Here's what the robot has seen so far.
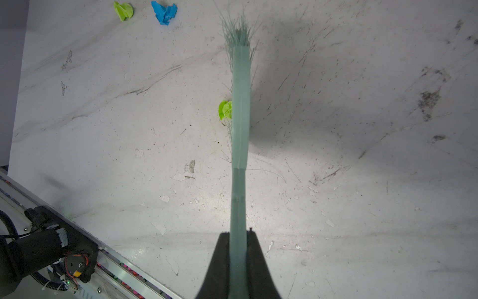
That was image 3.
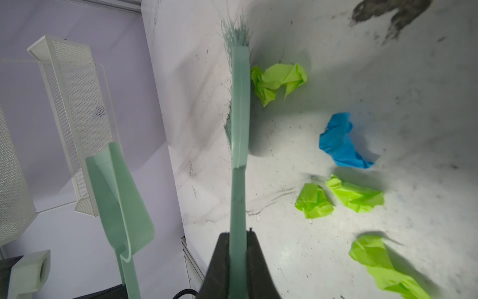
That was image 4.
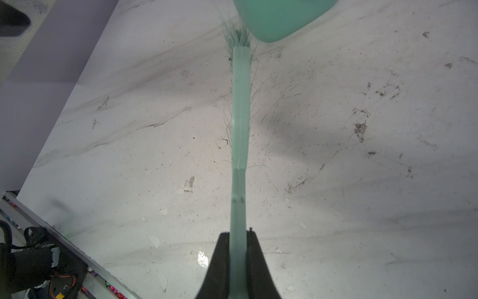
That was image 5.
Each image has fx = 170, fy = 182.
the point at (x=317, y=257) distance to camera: 21.6 centimetres.
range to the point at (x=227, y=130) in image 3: 23.3 centimetres.
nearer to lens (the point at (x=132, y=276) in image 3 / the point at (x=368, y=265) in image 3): The point at (x=368, y=265) in image 3.
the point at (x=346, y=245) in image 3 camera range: 18.8 centimetres.
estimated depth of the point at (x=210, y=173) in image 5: 29.5 centimetres.
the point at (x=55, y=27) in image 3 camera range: 35.9 centimetres.
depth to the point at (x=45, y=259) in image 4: 18.9 centimetres.
